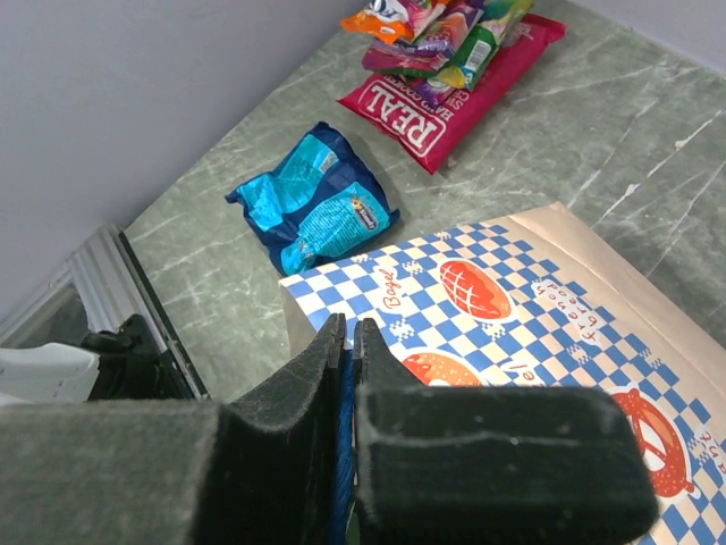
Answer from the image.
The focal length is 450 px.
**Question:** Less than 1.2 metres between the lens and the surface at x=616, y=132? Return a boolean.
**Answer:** true

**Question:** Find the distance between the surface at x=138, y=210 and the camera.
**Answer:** 75.8 centimetres from the camera.

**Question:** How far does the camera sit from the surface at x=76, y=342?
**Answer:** Around 70.0 centimetres.

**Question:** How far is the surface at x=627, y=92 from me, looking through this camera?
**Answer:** The camera is 52.4 centimetres from the surface at x=627, y=92.

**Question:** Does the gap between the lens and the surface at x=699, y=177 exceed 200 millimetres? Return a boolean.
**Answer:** true

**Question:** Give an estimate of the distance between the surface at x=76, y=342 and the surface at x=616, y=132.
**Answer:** Roughly 82.2 centimetres in a straight line.

